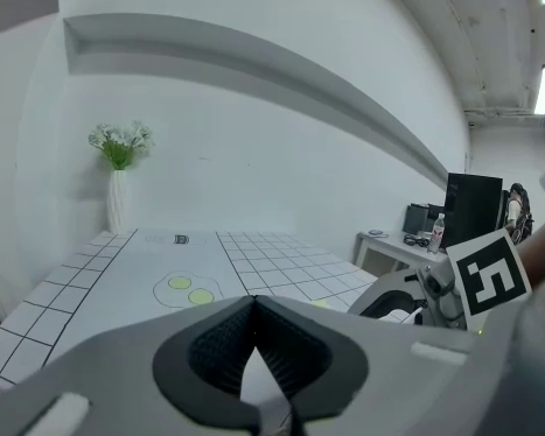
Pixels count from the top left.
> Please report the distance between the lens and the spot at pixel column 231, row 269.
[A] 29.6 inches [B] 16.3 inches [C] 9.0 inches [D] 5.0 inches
[B] 16.3 inches
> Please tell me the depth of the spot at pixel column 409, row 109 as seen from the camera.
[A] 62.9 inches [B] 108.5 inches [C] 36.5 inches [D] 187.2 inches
[C] 36.5 inches
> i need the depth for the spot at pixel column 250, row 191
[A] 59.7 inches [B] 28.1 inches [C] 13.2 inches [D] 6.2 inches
[B] 28.1 inches
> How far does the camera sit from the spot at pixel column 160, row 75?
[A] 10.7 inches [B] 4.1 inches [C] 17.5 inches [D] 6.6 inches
[C] 17.5 inches
